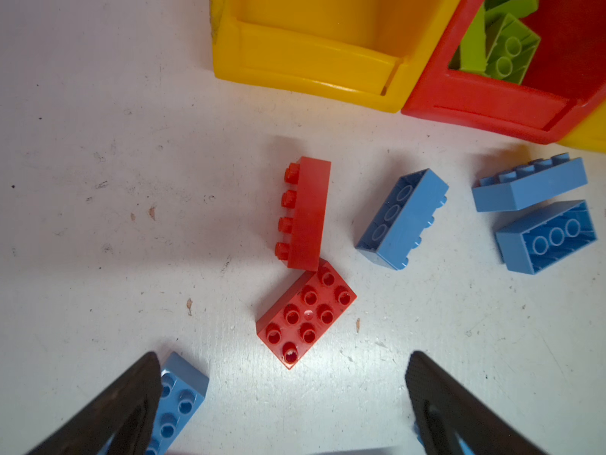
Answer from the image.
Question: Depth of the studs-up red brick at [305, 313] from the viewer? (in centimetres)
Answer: 16.9

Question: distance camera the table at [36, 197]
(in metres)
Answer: 0.147

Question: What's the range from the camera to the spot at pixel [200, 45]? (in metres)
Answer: 0.168

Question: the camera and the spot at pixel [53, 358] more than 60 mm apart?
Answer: Yes.

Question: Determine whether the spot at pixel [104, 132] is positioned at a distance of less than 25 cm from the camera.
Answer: Yes.

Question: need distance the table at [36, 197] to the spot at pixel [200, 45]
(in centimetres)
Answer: 14.1

